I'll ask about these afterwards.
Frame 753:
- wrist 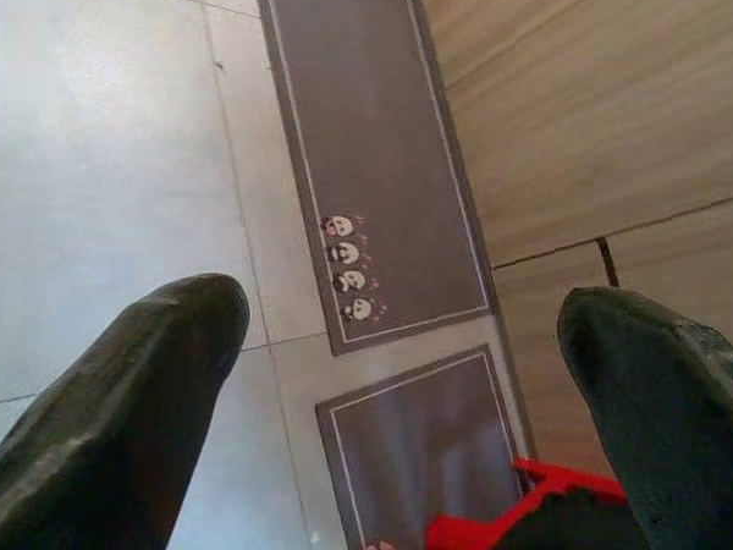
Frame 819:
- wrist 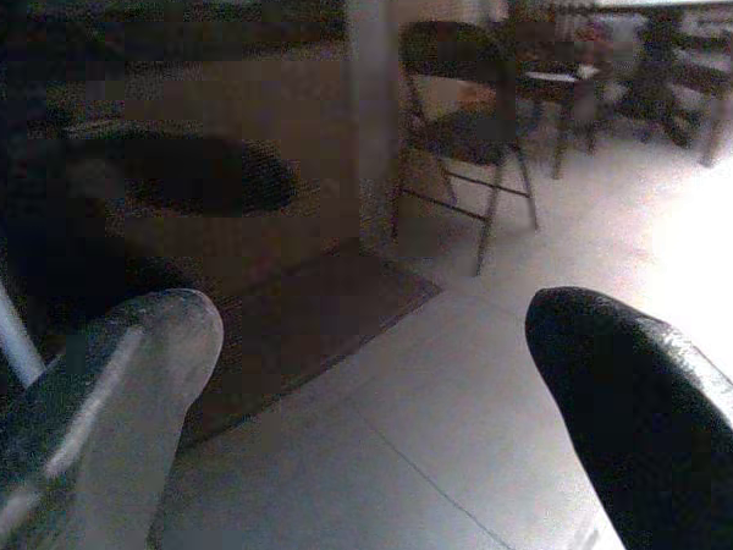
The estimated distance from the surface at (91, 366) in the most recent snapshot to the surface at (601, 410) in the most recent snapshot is 7.6 cm.
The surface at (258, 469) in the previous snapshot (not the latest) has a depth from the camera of 68.2 cm.
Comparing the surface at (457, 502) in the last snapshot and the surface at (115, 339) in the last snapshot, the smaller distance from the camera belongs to the surface at (115, 339) in the last snapshot.
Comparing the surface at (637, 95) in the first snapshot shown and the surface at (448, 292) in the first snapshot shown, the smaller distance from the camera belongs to the surface at (637, 95) in the first snapshot shown.
